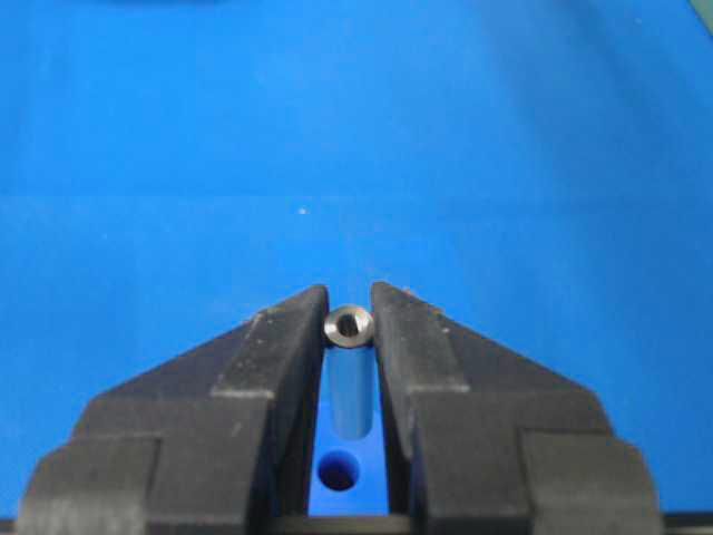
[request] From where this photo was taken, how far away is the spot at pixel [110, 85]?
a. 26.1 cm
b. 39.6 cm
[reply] b
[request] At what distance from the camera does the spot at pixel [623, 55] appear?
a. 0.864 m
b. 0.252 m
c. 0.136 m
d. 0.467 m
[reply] d
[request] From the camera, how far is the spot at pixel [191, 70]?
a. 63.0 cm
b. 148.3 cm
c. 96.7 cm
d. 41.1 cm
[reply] d
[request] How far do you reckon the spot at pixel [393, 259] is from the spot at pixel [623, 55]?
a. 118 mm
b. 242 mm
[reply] b
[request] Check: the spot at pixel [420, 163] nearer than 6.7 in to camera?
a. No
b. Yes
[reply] a
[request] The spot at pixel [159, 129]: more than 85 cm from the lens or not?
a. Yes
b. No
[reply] b
